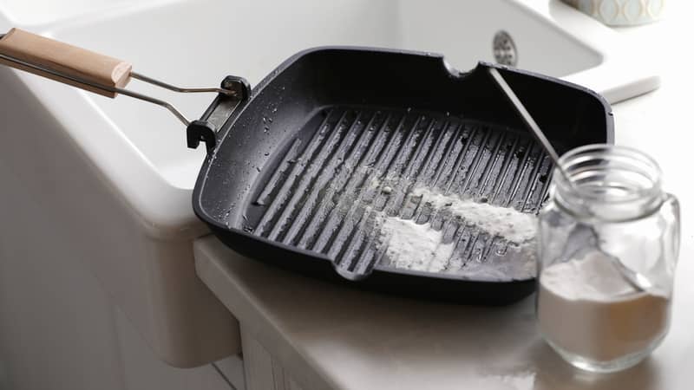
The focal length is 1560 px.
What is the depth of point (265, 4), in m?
1.522
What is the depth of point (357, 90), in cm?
123.2
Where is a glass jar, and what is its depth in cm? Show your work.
Location: (592, 251)
Edges: (599, 371), (613, 146)
Apparent size = √((613 - 599)² + (371 - 146)²) = 225 px
True size ≈ 12.9 cm
Distance = focal length · true size / apparent size = 1560 · 12.9 / 225 = 89.4 cm
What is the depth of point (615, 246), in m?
0.886
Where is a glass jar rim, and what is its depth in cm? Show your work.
Location: (606, 156)
Edges: (554, 167), (661, 176)
Apparent size = √((661 - 554)² + (176 - 167)²) = 107 px
True size ≈ 6.2 cm
Distance = focal length · true size / apparent size = 1560 · 6.2 / 107 = 90.4 cm
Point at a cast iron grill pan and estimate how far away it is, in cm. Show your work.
Location: (377, 162)
Edges: (197, 186), (610, 141)
Apparent size = √((610 - 197)² + (186 - 141)²) = 415 px
True size ≈ 30.2 cm
Distance = focal length · true size / apparent size = 1560 · 30.2 / 415 = 113.5 cm
